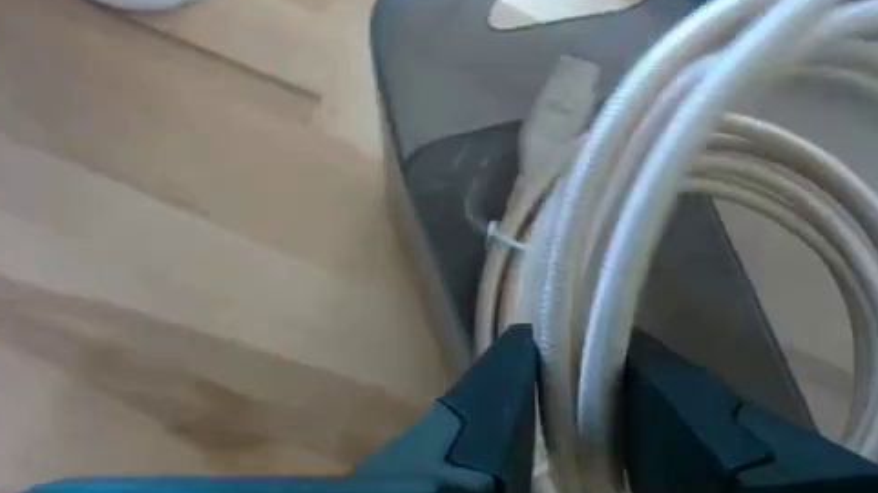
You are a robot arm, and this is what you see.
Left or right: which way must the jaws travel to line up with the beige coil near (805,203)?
right
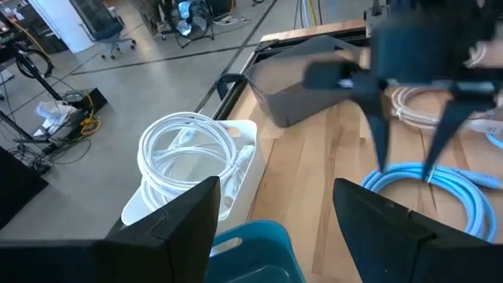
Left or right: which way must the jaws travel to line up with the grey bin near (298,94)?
right
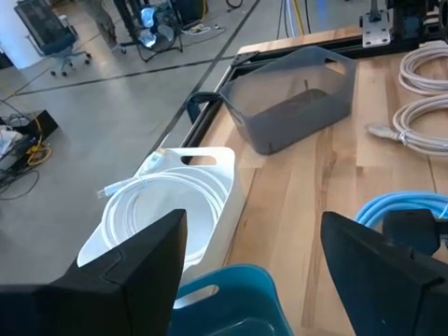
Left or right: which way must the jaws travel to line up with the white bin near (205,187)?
left
